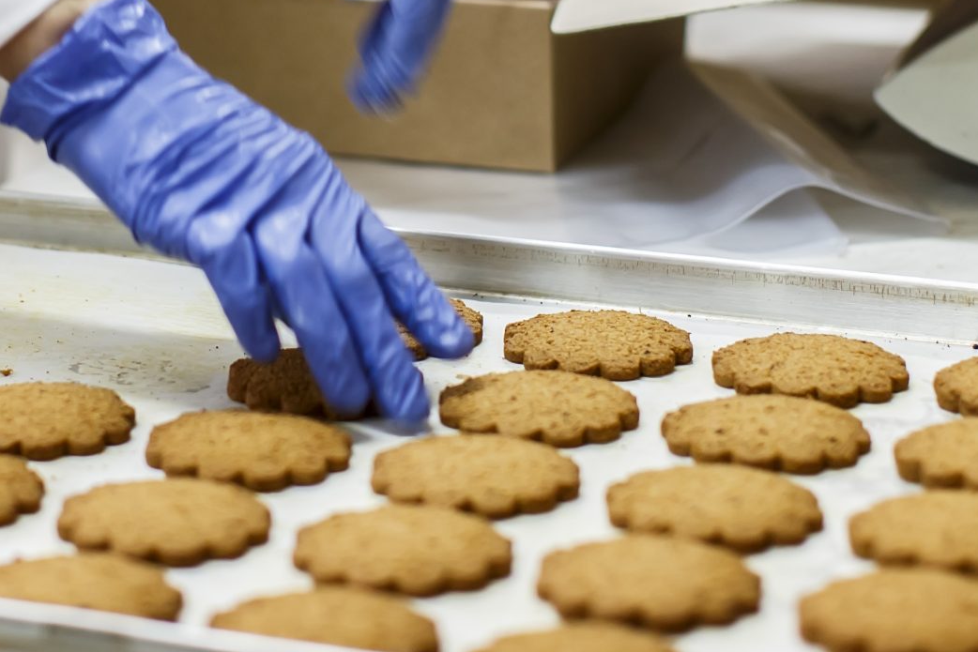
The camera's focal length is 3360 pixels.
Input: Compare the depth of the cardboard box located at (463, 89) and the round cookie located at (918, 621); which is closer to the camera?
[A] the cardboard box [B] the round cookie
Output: [B]
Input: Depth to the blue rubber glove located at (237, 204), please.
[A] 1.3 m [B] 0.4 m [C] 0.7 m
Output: [A]
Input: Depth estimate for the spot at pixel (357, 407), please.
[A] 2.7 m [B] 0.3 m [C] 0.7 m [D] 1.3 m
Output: [D]
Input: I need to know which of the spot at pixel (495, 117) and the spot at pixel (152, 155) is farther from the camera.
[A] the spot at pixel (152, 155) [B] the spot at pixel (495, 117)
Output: [B]
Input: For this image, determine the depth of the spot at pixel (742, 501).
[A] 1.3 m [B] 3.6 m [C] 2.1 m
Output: [A]
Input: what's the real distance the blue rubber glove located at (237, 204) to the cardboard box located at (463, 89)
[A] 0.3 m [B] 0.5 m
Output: [A]
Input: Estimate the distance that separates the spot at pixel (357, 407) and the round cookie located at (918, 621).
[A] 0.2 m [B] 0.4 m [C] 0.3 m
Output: [C]
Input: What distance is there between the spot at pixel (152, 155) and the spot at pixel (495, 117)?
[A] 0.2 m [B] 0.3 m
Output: [B]
